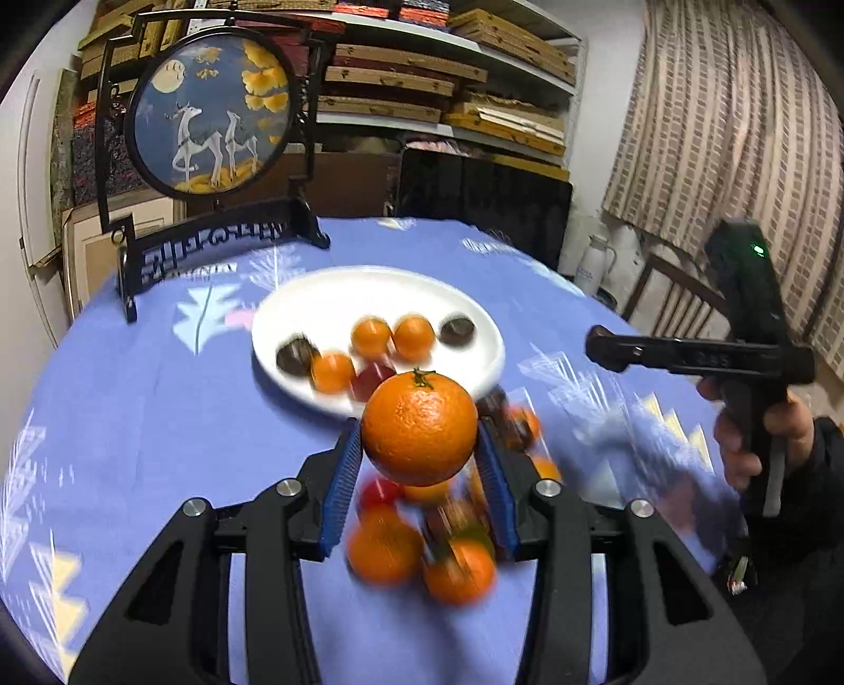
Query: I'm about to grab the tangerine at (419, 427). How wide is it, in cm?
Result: 4.0 centimetres.
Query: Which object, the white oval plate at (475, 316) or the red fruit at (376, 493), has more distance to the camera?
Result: The white oval plate.
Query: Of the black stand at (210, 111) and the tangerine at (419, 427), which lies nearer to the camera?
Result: The tangerine.
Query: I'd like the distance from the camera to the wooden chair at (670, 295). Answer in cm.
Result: 70.3 centimetres.
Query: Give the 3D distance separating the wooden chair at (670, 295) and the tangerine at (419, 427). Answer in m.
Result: 0.947 metres.
